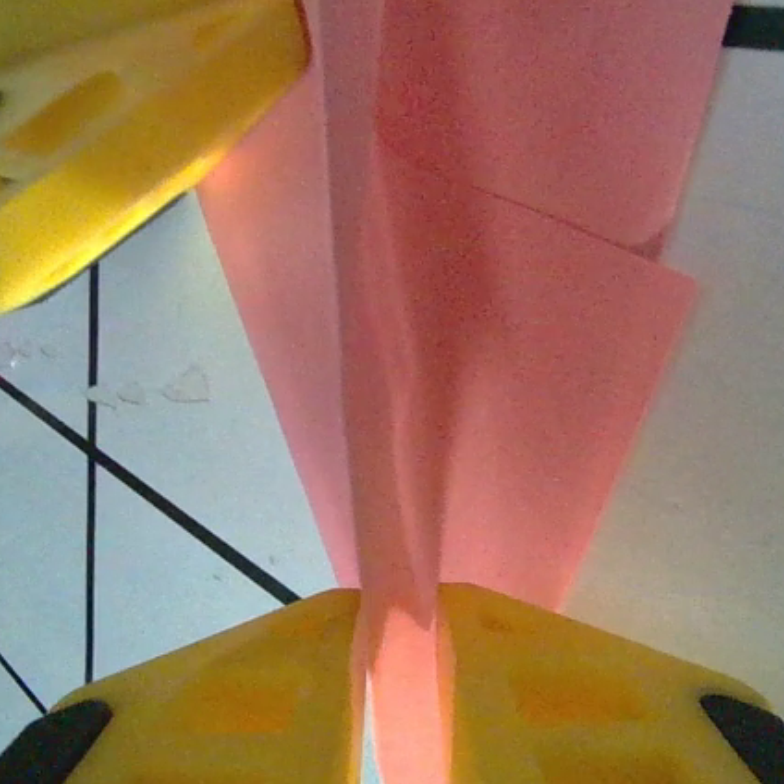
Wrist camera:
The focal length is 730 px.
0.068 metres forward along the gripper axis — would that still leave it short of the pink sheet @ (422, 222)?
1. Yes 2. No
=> 2. No
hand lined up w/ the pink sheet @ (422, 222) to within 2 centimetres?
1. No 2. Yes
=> 1. No
